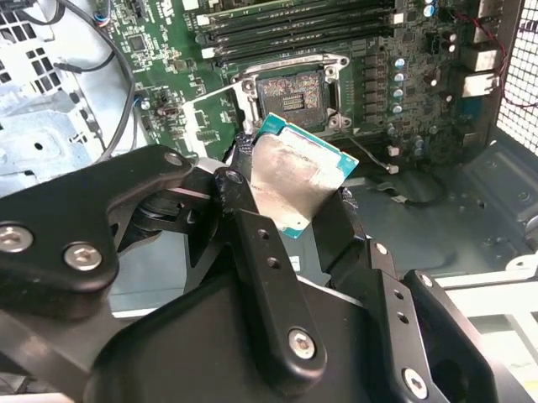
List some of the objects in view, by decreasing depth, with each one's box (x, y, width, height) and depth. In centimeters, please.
1. black cable: [368, 170, 80, 38], 30.5 cm
2. black cable: [54, 51, 61, 23], 29.2 cm
3. green motherboard: [109, 0, 353, 159], 29.0 cm
4. black cable: [17, 3, 49, 23], 25.3 cm

